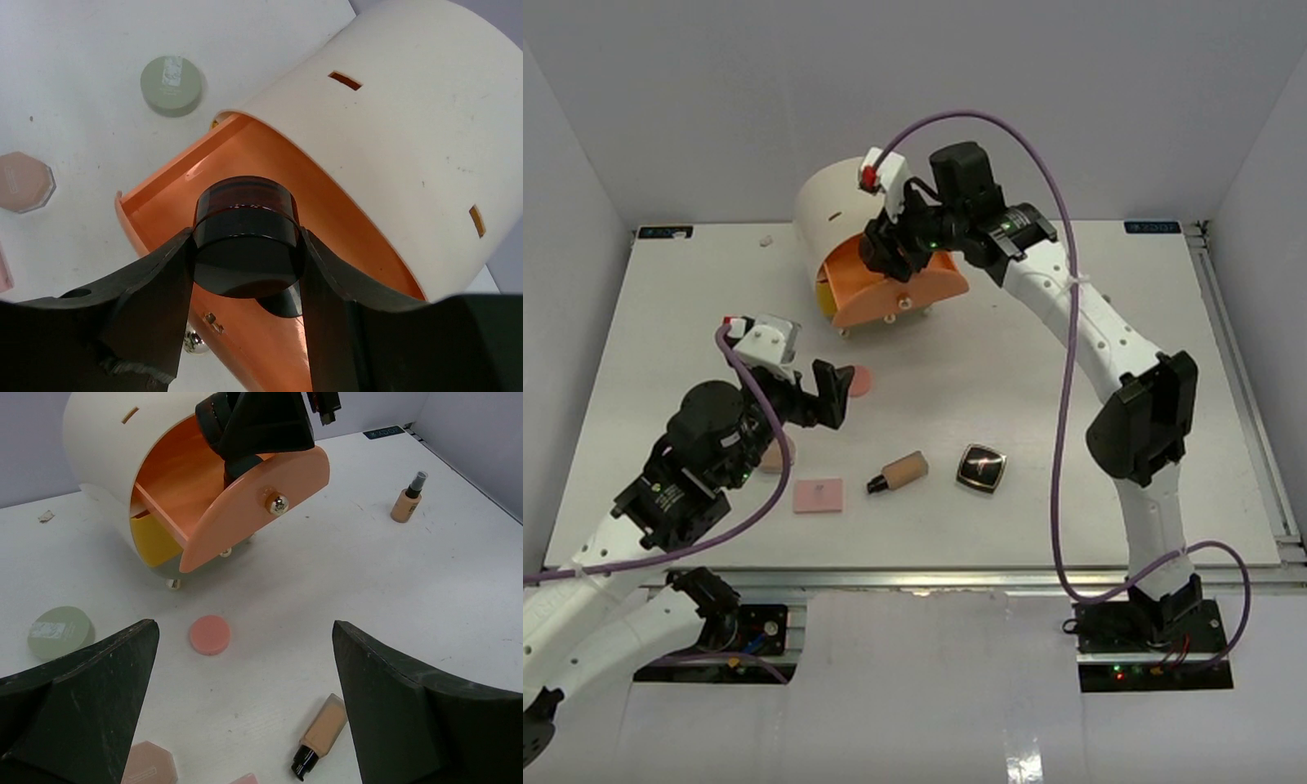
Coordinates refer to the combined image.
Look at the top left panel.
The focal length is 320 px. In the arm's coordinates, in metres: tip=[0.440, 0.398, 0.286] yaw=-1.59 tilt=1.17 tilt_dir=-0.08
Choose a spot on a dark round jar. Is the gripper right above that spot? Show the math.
Dark round jar: at (245, 237)
Spot straight below the gripper: (248, 236)
Offset right in the image ~ -0.005 m
Offset up in the image ~ -0.005 m
Image right, in the arm's axes = (cos(yaw), sin(yaw)) = (cos(-1.59), sin(-1.59)) = (-0.019, -1.000)
Image up, in the arm's axes = (-sin(yaw), cos(yaw)) = (1.000, -0.019)
Move = offset right * image right + offset up * image up = -0.005 * (-0.019, -1.000) + (-0.005) * (1.000, -0.019) = (-0.005, 0.005) m
Goal = tip + move = (0.440, 0.398) + (-0.005, 0.005) = (0.435, 0.403) m
Length of the move = sqrt((-0.005)**2 + 0.005**2) = 0.007 m
Lined up (within 0.02 m)? 0.007 < 0.02, so yes
